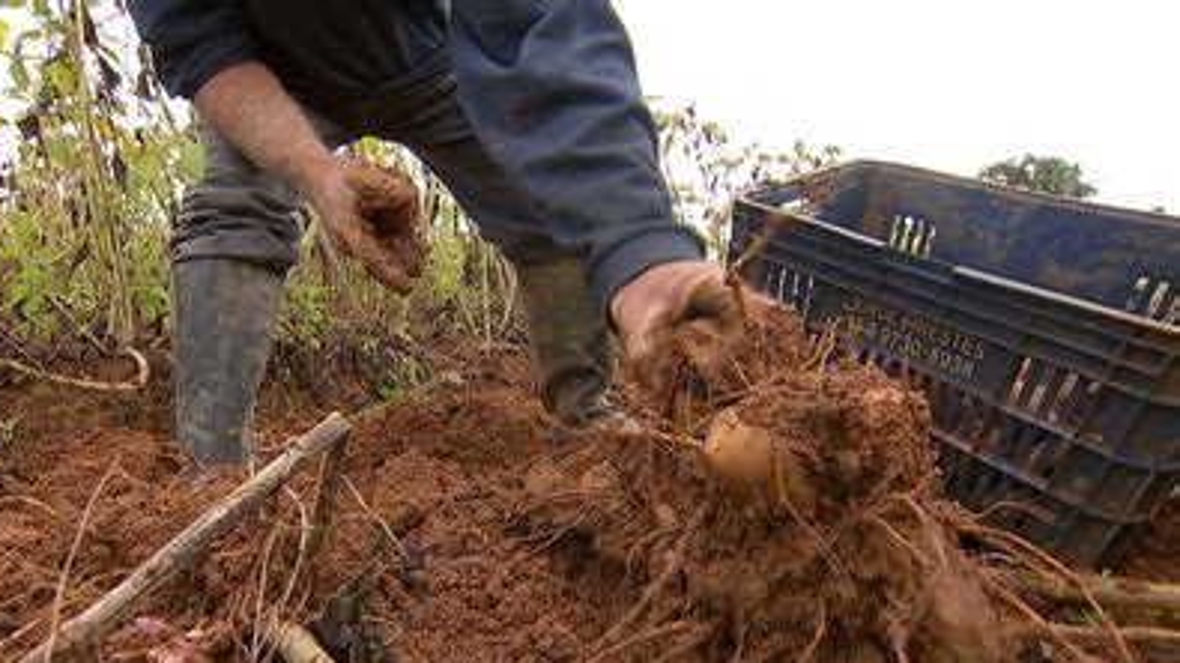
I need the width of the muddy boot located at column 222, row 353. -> 11.7 centimetres
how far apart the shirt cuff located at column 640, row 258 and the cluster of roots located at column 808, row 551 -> 29.4 centimetres
